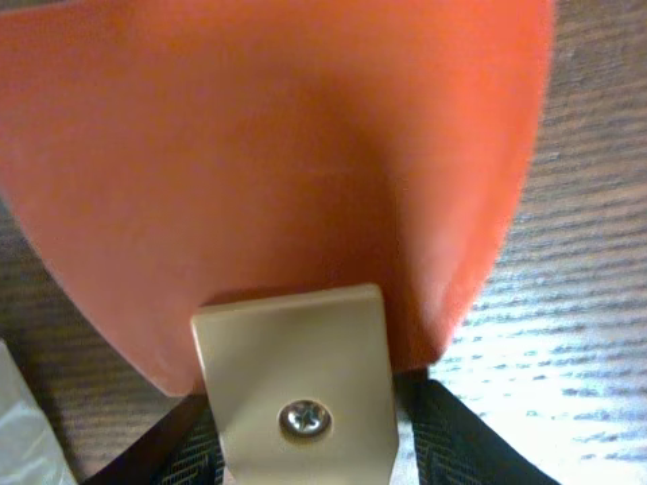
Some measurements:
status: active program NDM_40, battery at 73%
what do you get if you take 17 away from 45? 45 minus 17 is 28.
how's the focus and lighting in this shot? a bit soft, with bright glare on the right
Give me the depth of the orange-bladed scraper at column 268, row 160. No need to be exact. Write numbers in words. eighty-three millimetres
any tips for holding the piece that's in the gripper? grip the block firmly, don't bend the thin part
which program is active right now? the active program is NDM_40.
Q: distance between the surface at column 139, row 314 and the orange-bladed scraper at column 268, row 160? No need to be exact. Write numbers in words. forty-three millimetres
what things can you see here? there's a smooth orange sheet-like piece, a beige block with a screw in it, black ridged gripper fingers, a pale item at the left edge and a wood-grain surface.
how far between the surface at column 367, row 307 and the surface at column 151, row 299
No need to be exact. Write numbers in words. forty-five millimetres
